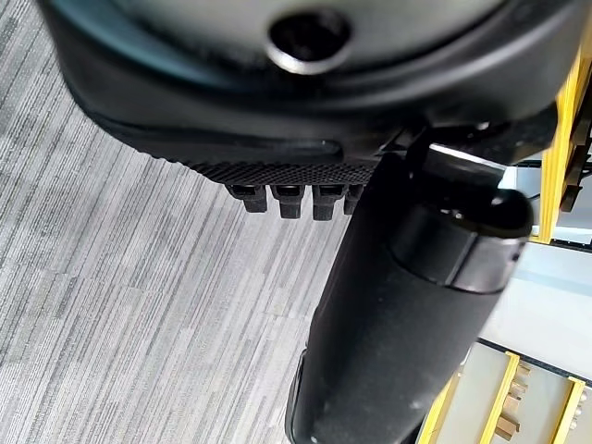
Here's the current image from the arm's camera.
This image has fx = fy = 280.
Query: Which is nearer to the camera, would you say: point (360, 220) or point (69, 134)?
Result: Closer: point (360, 220)
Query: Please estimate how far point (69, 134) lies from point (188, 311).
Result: ~46.0cm
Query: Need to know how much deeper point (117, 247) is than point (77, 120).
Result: Approximately 9.5cm.
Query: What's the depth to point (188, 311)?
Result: About 73.1cm.
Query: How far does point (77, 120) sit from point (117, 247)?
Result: Approximately 24.0cm.
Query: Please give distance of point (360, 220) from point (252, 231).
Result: roughly 77.6cm
